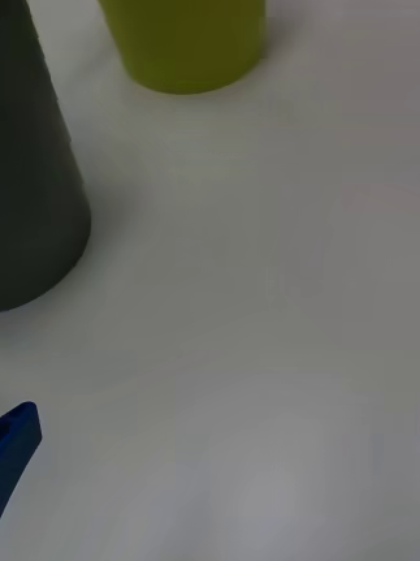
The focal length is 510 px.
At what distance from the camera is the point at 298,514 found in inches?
12.57

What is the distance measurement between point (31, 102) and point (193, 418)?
22.7 cm

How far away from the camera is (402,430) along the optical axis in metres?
0.338

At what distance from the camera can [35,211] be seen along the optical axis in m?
0.353

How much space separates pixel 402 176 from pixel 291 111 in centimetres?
13.0

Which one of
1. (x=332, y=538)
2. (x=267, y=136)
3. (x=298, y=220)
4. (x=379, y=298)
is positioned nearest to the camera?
(x=332, y=538)

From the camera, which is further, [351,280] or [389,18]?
[389,18]

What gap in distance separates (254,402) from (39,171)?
212mm

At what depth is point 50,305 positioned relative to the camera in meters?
0.412

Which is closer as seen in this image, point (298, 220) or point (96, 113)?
point (298, 220)

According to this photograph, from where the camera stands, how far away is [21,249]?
0.367 m

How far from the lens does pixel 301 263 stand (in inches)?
16.16

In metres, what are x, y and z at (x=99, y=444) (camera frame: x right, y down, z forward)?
(-0.075, 0.111, 0.353)

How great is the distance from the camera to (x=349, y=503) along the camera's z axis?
0.319 m

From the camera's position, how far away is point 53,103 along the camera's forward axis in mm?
341

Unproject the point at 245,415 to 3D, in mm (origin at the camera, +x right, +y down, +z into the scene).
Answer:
(24, 93, 353)

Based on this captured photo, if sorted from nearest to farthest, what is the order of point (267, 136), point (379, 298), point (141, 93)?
point (379, 298) < point (267, 136) < point (141, 93)

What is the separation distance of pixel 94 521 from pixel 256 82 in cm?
42.8

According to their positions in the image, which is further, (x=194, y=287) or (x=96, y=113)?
(x=96, y=113)

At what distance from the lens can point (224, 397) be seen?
0.361 m

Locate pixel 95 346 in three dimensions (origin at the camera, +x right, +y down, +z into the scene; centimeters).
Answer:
(-8.6, 5.0, 39.0)

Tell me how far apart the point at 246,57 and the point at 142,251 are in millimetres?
244

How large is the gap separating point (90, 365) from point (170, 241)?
0.121m
